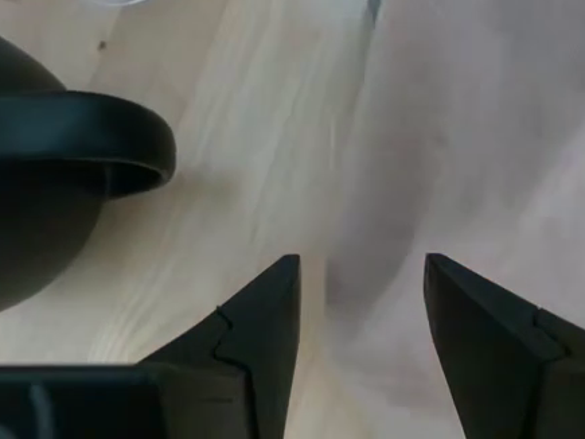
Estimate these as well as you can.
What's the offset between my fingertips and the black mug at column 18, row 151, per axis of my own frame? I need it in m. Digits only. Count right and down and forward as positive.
[-0.085, -0.031, +0.007]
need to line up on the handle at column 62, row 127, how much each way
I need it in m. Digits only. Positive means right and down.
[-0.075, -0.036]
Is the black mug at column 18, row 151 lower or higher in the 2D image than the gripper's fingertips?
higher
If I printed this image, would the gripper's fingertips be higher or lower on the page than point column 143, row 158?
lower
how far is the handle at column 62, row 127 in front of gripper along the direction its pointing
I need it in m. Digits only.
0.011
